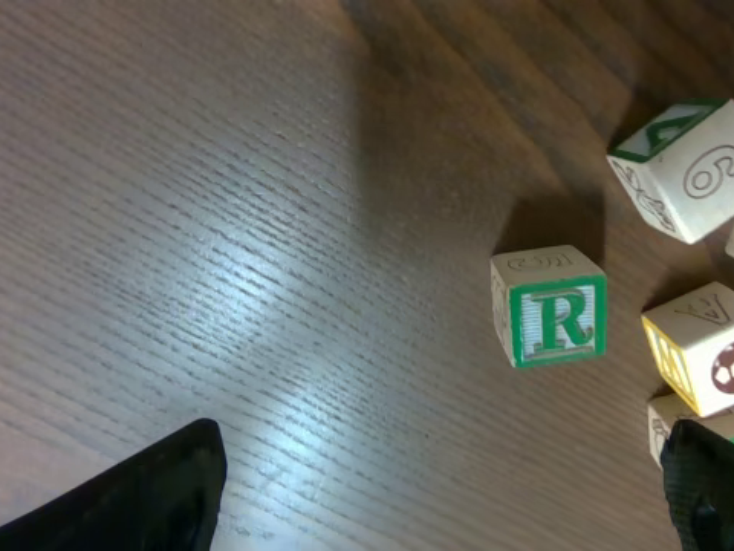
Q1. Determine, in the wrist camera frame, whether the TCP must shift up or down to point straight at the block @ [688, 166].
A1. up

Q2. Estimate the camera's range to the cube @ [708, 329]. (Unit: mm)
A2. 160

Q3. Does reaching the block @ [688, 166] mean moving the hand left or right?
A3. right

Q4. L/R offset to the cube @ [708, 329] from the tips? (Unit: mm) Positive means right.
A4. 88

